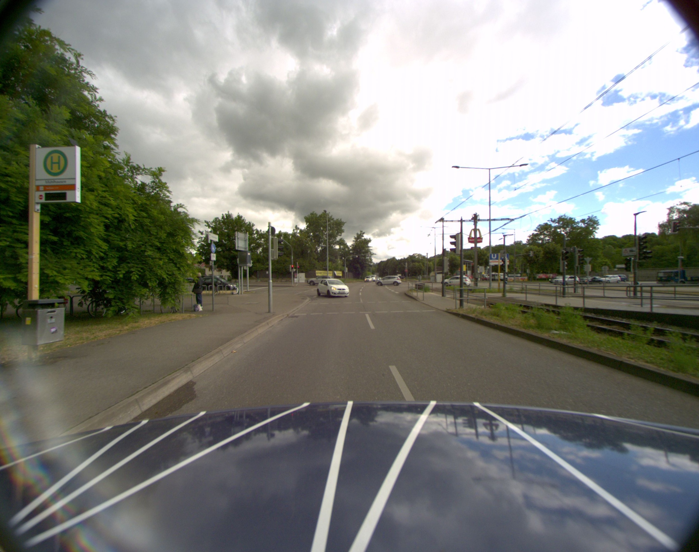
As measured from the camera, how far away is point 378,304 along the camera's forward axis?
1447cm

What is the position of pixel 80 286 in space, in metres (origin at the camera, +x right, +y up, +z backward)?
(-7.08, -0.20, -6.43)

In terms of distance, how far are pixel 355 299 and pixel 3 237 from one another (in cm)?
1585

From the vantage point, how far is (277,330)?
8049 mm

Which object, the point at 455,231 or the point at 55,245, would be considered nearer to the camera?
the point at 55,245

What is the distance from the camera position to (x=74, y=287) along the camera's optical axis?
206 inches

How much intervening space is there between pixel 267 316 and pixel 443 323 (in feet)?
23.0

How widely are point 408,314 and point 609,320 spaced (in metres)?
7.40

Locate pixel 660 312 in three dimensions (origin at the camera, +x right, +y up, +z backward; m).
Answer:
(12.33, -1.33, -9.79)

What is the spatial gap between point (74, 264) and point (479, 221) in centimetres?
2830

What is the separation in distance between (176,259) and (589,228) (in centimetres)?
7810

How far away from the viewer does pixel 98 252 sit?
652 centimetres

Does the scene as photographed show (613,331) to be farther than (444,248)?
No

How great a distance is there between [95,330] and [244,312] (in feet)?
16.8

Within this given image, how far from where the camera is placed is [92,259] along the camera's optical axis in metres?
6.55

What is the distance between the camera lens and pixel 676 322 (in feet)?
24.4

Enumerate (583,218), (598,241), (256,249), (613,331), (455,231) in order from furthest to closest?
(583,218)
(598,241)
(256,249)
(455,231)
(613,331)

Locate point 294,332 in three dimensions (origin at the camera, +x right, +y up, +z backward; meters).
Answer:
(-1.78, -1.68, -7.71)

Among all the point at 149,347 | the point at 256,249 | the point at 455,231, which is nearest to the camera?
the point at 149,347

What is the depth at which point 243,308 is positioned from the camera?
1322 cm

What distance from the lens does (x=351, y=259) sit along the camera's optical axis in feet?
213

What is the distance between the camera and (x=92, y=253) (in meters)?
6.07

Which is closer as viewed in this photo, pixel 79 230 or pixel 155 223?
pixel 79 230
